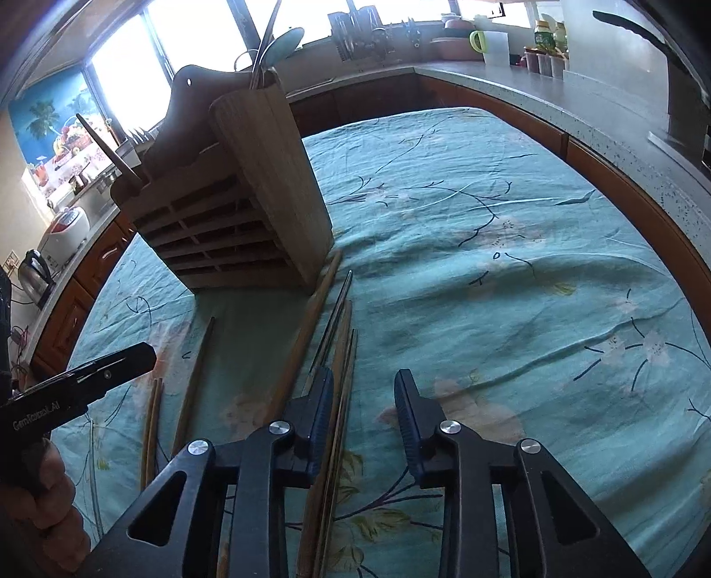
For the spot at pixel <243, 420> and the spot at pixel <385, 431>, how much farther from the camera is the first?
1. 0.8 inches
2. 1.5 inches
1.
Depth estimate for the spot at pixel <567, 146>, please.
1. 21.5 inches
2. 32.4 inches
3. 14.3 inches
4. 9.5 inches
4.
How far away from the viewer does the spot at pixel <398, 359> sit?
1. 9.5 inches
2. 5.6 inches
2.
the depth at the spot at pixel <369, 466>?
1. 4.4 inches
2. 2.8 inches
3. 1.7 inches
1.
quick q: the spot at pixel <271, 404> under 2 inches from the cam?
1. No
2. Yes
1.
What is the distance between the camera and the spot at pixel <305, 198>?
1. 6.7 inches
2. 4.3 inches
1.
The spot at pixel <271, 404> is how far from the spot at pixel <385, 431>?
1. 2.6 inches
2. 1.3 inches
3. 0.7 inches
1.
